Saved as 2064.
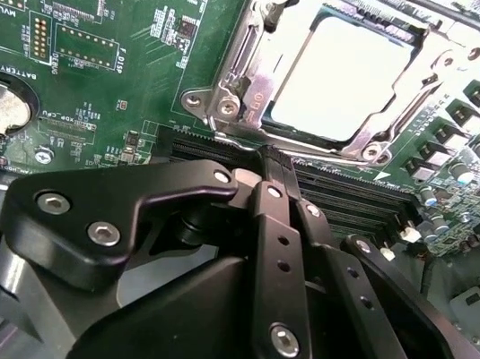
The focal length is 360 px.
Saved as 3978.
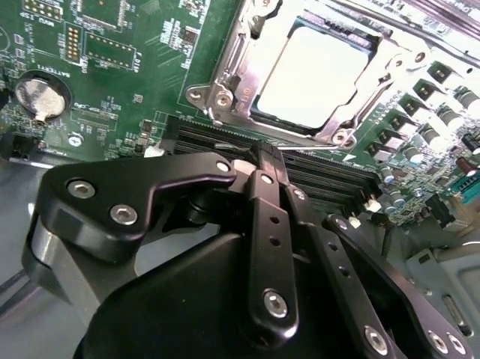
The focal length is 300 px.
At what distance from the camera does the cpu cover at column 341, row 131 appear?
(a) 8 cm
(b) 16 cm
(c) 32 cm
(b) 16 cm
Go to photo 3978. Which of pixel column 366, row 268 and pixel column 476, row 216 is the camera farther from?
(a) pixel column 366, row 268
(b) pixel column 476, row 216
(b) pixel column 476, row 216
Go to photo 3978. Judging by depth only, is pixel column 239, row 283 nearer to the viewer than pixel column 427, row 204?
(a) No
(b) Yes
(b) Yes
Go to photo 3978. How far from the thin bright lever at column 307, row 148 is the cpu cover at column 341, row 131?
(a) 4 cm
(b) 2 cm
(b) 2 cm
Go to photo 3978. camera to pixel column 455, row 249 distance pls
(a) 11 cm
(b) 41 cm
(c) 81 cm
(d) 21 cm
(d) 21 cm
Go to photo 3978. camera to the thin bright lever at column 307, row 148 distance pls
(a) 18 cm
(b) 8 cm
(a) 18 cm
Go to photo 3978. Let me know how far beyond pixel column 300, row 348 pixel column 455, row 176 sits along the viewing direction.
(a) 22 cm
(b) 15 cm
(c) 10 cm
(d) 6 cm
(b) 15 cm
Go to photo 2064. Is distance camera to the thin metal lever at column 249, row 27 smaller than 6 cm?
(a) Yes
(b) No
(b) No
